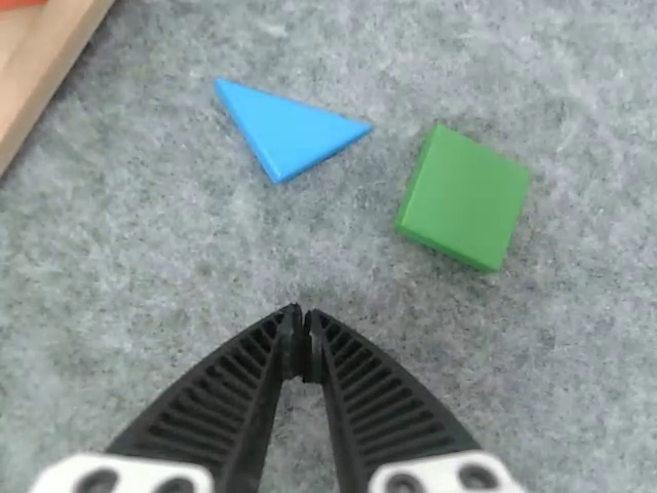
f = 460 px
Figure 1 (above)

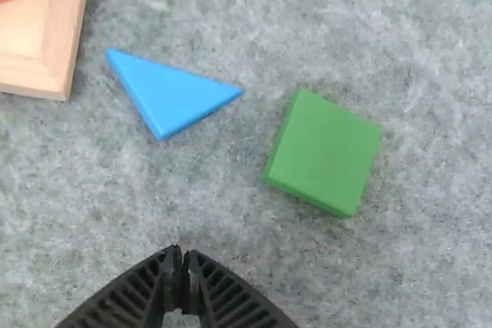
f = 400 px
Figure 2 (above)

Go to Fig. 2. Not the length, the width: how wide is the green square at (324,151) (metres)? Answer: 0.036
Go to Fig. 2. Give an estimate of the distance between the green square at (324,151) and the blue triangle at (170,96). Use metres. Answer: 0.057
